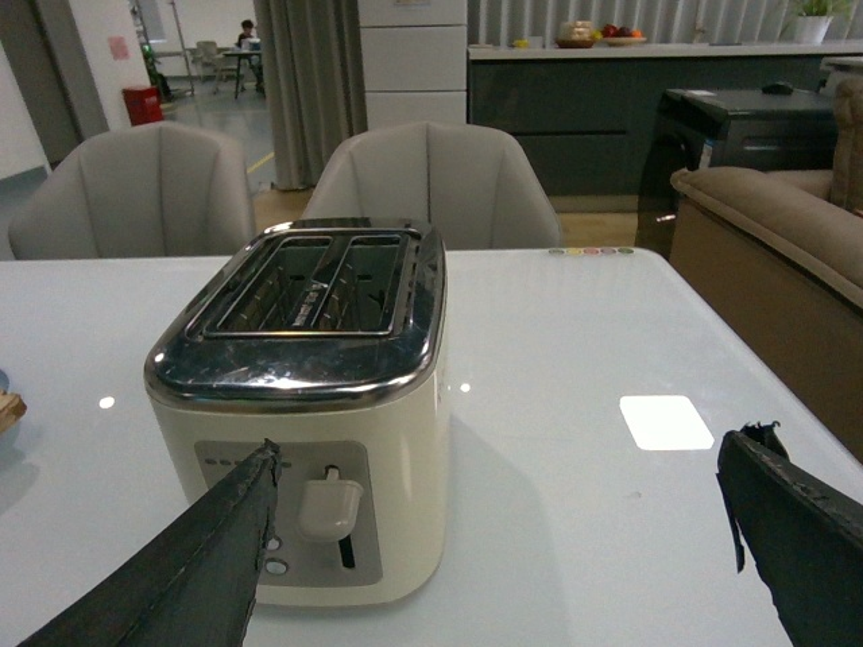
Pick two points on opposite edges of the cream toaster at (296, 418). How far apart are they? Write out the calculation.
Actual size ≈ 27.3 cm
Edge pixels: (294, 223), (298, 606)
Size in the image = sqrt((298 - 294)^2 + (606 - 223)^2) = 383 px
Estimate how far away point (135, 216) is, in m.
1.062
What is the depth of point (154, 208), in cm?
105.7
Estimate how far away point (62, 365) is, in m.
0.602
